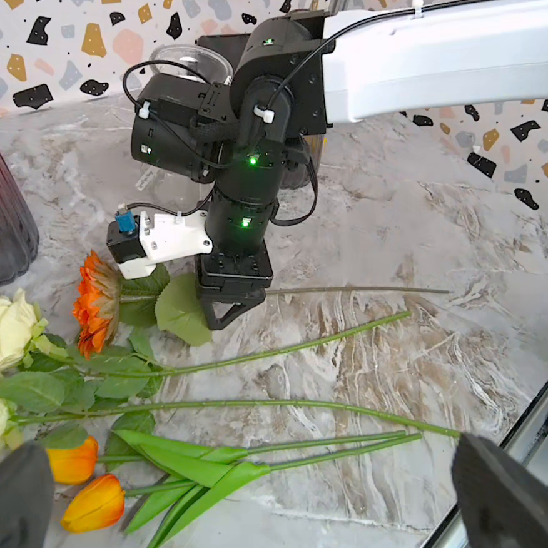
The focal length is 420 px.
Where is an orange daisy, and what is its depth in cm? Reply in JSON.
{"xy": [94, 309], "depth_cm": 35.7}
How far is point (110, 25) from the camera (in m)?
0.676
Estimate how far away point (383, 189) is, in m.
0.674
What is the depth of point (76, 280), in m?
0.467
